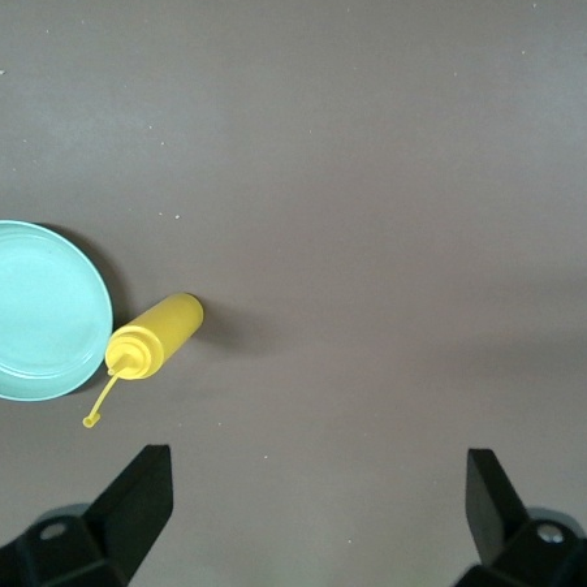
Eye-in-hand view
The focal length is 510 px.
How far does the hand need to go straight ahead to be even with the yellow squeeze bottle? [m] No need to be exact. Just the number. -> 0.25
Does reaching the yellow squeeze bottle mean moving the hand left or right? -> left
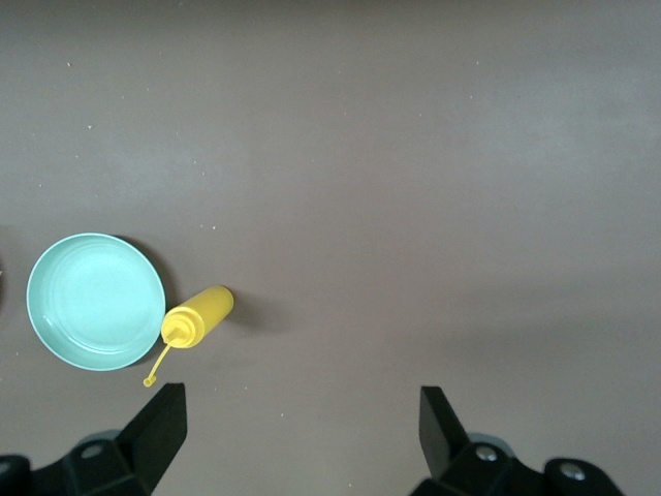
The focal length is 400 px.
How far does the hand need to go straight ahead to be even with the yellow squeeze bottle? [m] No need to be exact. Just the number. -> 0.26
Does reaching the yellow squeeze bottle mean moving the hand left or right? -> left
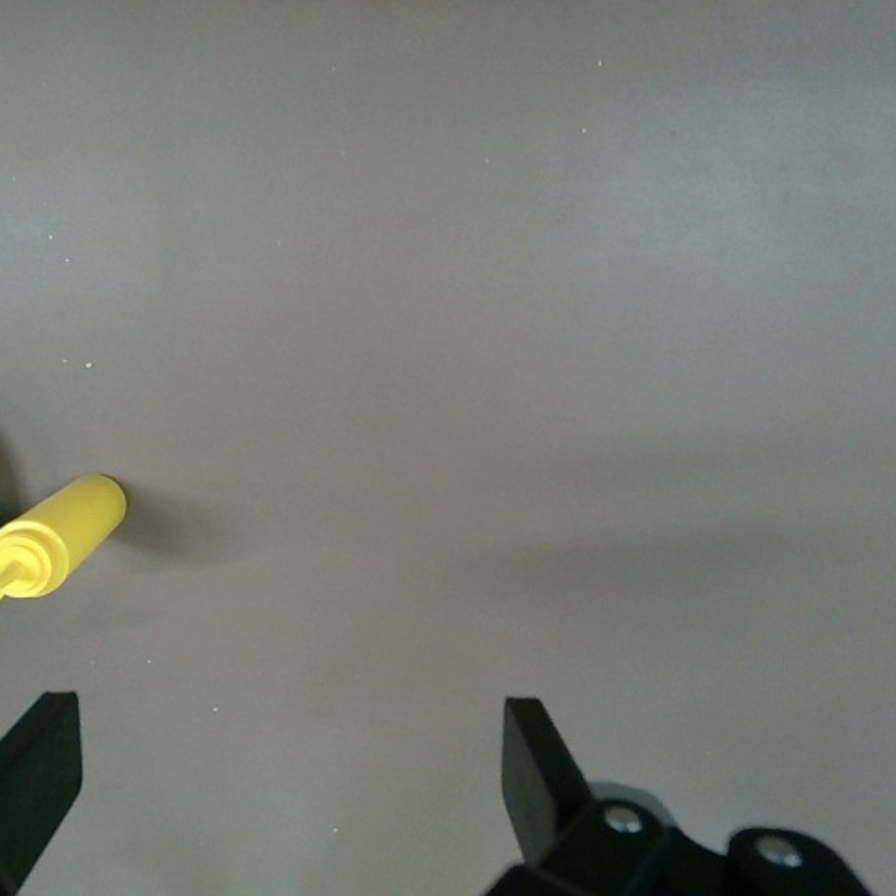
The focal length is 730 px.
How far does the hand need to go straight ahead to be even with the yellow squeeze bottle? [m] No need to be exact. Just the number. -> 0.25
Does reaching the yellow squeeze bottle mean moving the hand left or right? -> left
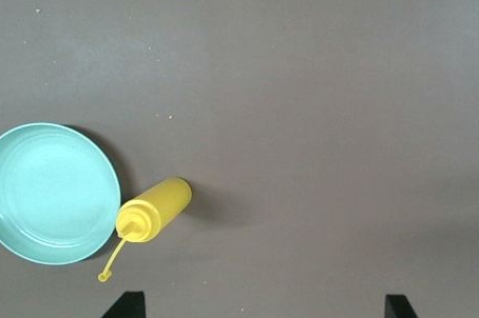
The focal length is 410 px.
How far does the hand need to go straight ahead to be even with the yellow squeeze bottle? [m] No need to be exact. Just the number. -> 0.26
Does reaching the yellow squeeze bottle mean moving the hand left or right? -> left
